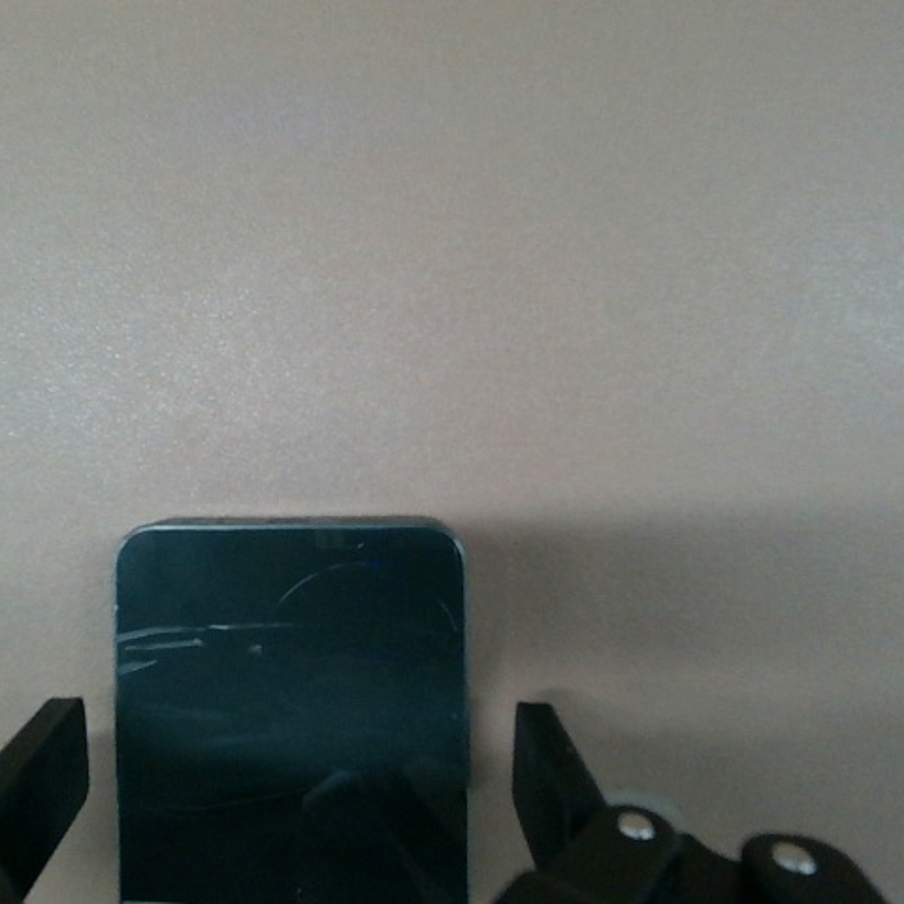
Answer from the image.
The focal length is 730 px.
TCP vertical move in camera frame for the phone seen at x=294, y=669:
up
